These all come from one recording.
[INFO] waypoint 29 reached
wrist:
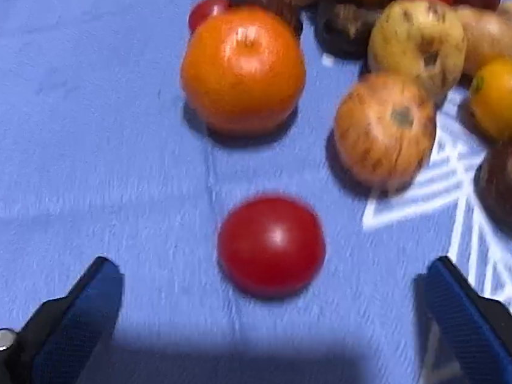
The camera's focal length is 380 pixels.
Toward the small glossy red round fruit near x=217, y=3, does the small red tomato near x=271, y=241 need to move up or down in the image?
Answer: up
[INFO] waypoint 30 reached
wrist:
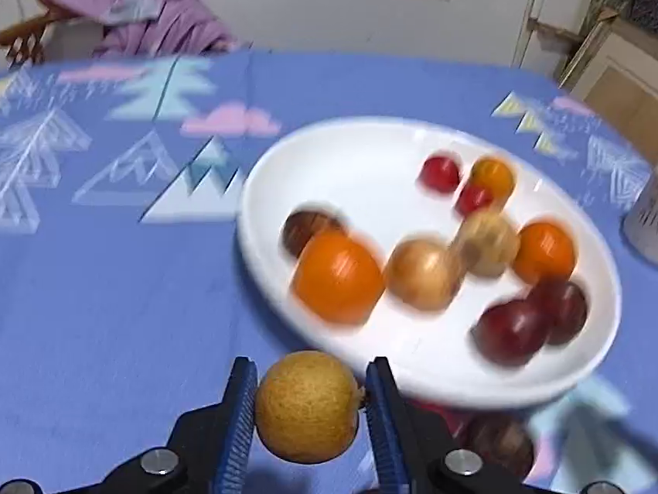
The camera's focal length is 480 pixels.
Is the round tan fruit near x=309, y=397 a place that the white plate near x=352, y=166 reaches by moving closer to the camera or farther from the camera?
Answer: closer
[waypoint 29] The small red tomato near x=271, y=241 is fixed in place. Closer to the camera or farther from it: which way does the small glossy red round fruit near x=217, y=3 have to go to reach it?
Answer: closer
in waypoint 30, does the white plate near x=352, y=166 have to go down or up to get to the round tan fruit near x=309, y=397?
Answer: down
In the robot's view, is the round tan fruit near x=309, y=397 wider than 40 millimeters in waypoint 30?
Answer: no
